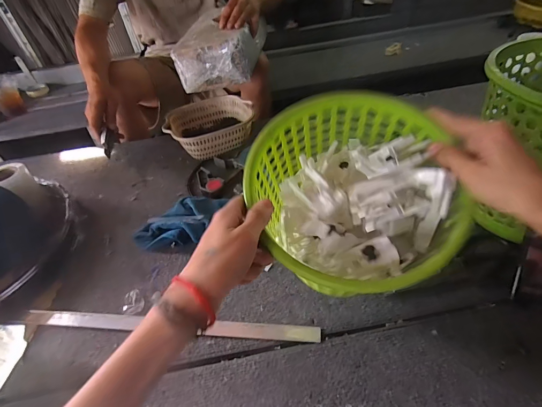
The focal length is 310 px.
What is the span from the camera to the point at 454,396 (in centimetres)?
36.6

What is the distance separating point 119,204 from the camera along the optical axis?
679 millimetres

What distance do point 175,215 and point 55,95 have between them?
1.214 metres

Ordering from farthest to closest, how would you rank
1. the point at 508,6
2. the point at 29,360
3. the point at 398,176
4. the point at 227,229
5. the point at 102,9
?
the point at 508,6 → the point at 102,9 → the point at 29,360 → the point at 398,176 → the point at 227,229

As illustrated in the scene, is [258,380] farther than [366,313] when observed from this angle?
No

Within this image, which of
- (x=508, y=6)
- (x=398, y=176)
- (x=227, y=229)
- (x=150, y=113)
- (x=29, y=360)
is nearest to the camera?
(x=227, y=229)

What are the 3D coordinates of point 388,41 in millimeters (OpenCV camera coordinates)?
(507, -699, 1349)

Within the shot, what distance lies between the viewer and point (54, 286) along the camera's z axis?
0.543 meters

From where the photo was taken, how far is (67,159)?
82.0cm

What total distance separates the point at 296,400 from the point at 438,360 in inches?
7.27

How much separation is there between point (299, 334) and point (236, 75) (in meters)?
0.596

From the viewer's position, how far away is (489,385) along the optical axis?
370 millimetres

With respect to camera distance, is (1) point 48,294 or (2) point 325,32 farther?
(2) point 325,32

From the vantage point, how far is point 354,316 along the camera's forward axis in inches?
17.54

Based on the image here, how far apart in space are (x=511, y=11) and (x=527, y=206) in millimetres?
1563

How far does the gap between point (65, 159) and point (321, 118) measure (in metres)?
0.756

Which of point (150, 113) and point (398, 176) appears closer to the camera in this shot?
point (398, 176)

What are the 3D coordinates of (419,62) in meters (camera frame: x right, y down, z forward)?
(0.662, -0.628, 1.393)

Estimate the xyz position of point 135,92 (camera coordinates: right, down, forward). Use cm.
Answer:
(-41.2, -33.9, 95.3)

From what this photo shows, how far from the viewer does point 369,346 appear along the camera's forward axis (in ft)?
1.347

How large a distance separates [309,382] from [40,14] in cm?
165.8

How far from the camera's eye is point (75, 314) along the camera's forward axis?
19.04 inches

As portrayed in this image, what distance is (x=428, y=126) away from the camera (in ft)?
0.991
